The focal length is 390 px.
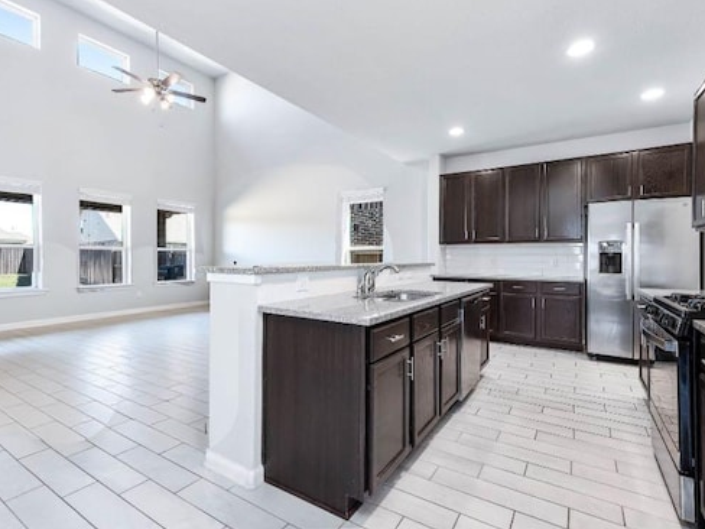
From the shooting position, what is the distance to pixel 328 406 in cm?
184

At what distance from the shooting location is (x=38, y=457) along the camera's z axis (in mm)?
2255

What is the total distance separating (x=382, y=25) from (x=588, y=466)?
3008 mm

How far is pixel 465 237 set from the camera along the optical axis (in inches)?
224

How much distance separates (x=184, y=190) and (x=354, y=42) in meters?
6.87

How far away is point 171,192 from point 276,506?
782 centimetres

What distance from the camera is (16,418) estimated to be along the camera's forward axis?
9.07ft

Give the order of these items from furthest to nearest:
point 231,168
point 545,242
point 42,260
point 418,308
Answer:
point 231,168 > point 42,260 > point 545,242 > point 418,308

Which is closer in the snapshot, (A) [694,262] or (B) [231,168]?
(A) [694,262]

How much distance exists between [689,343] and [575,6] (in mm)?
2048

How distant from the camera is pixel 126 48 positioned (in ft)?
24.3

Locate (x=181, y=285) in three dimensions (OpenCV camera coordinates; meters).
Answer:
(-3.82, 0.46, 8.59)

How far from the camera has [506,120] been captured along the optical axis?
14.7 feet

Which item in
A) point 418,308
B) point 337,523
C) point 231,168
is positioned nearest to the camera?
point 337,523

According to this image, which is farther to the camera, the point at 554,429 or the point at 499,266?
the point at 499,266

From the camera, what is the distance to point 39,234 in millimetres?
6232

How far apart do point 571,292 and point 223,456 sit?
4.28m

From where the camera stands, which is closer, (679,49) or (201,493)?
(201,493)

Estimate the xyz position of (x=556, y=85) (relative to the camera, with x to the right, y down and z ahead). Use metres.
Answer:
(1.85, -1.62, 3.57)

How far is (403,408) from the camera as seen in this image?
6.87 feet

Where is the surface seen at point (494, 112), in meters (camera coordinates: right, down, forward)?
(1.51, -1.63, 4.19)

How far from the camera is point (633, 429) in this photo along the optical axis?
108 inches

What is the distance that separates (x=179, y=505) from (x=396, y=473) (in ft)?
3.66
